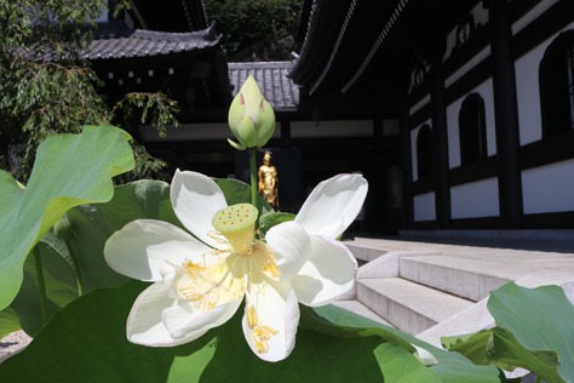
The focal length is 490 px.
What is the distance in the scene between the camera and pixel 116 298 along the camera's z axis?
0.23 metres

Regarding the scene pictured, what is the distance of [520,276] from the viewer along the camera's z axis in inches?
72.9

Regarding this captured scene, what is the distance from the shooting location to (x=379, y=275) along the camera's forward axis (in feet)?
12.3

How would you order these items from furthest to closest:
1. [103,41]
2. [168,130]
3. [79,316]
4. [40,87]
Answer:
[168,130], [103,41], [40,87], [79,316]

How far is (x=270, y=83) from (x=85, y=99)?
4.66 meters

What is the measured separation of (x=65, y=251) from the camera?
0.32 metres

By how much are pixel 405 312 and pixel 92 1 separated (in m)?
3.29

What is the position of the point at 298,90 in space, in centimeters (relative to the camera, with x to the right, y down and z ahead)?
(17, -155, 750)

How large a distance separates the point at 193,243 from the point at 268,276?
0.04m

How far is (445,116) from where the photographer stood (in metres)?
5.84

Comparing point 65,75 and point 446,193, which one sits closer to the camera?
point 65,75

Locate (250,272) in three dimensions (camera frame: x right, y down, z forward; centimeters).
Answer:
(-2, 4, 23)

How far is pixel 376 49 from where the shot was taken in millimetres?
5072

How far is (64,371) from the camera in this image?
0.21m

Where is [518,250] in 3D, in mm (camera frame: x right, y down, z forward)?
(1548, 395, 3344)

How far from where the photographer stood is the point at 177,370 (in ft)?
0.73

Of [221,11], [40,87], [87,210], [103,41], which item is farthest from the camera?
[221,11]

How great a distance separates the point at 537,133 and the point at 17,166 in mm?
4461

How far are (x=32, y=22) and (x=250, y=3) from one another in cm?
988

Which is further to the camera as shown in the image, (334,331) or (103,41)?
(103,41)

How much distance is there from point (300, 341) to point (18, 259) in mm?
130

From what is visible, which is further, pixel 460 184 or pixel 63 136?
pixel 460 184

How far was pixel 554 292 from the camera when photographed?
43 cm
